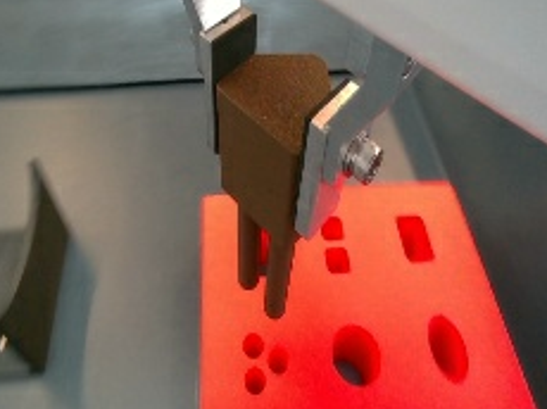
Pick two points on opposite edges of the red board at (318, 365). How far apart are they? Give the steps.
Actual size ≈ 22.5 cm
Opposite edges: (203, 365), (517, 365)
Size in pixels = 517 - 203 = 314 px
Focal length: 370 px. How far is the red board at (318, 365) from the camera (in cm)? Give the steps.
Depth = focal length * actual size / size in pixels = 370 * 22.5 / 314 = 26.5 cm
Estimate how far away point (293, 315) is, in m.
0.284
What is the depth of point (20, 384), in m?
0.314
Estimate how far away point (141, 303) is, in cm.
34.7
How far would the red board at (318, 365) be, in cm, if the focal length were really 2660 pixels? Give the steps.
Depth = focal length * actual size / size in pixels = 2660 * 22.5 / 314 = 190.6 cm
